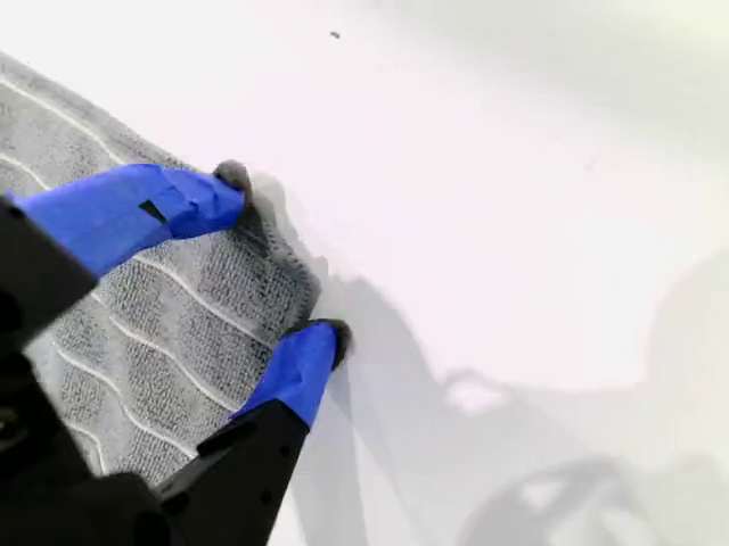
depth to the spot at [161, 131]:
0.159 m
the spot at [687, 208] distance from viewpoint:
0.110 m
viewer distance to the spot at [341, 110]:
0.136 m
the spot at [501, 23] depth estimate:
0.120 m
